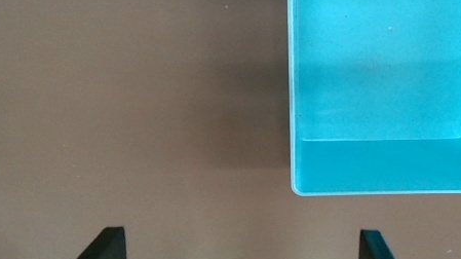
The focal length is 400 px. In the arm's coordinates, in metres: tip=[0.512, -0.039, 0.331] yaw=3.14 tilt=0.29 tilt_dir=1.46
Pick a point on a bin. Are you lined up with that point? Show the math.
Bin: at (392, 32)
Going straight down, the gripper lands at: (269, 34)
Error right in the picture ≈ 0.144 m
Error up in the picture ≈ 0.002 m
Picture right, in the arm's axes = (cos(yaw), sin(yaw)) = (cos(3.14), sin(3.14)) = (-1.000, 0.002)
Picture up, in the arm's axes = (-sin(yaw), cos(yaw)) = (-0.002, -1.000)
Move = error right × picture right + error up × picture up = 0.144 × (-1.000, 0.002) + 0.002 × (-0.002, -1.000) = (-0.144, -0.002) m
New position = tip + move = (0.512, -0.039) + (-0.144, -0.002) = (0.368, -0.041) m
Distance to move = √((-0.144)² + (-0.002)²) = 0.144 m
Lined up (within 0.02 m)? 0.144 ≥ 0.02, so no
